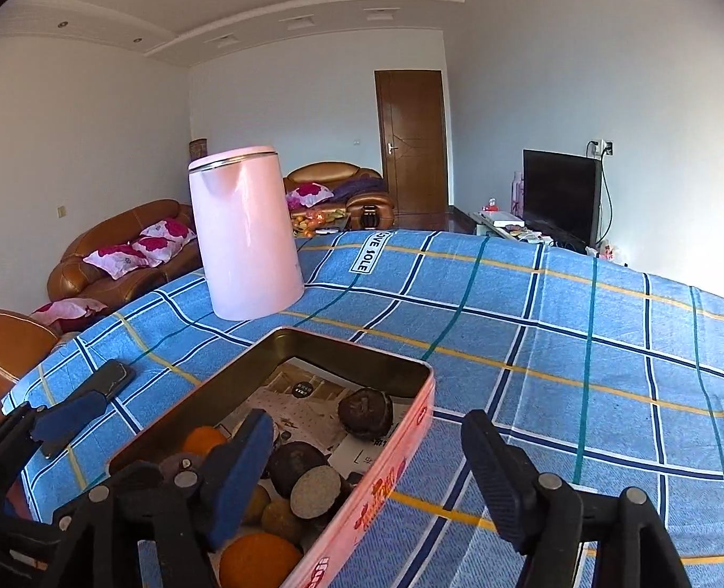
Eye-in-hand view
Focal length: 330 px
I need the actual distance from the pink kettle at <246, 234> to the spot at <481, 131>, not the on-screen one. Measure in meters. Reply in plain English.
The spot at <481, 131> lies at a distance from the pink kettle at <246, 234> of about 3.304 meters.

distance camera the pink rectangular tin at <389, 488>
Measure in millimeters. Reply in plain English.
The range from the camera to the pink rectangular tin at <389, 488> is 168 millimeters.

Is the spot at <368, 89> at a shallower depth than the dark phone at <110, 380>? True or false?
False.

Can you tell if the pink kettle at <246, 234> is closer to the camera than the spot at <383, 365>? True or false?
False.

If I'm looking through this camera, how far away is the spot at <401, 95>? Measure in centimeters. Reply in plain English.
From the lens, the spot at <401, 95> is about 372.7 centimeters away.

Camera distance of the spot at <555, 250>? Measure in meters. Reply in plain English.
The spot at <555, 250> sits 0.370 meters from the camera.

